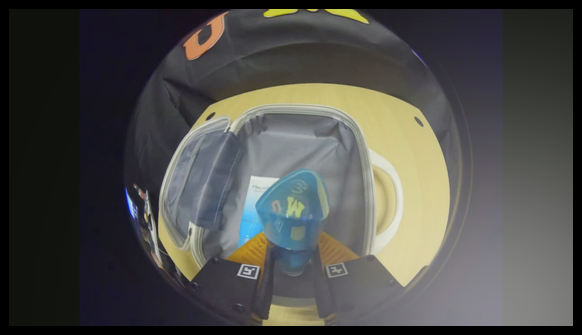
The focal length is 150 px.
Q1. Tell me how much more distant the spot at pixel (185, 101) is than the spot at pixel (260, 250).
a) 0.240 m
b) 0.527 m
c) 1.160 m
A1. a

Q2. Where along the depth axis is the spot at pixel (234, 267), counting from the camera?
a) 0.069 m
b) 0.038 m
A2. a

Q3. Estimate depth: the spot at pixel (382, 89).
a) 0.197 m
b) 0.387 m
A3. b

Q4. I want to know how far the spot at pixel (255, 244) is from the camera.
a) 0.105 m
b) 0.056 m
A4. a

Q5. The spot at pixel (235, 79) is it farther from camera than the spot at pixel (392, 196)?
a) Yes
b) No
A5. a

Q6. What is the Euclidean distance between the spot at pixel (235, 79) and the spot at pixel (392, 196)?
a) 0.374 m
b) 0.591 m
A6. b

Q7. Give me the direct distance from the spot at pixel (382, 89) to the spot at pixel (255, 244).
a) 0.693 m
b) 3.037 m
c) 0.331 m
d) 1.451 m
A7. a

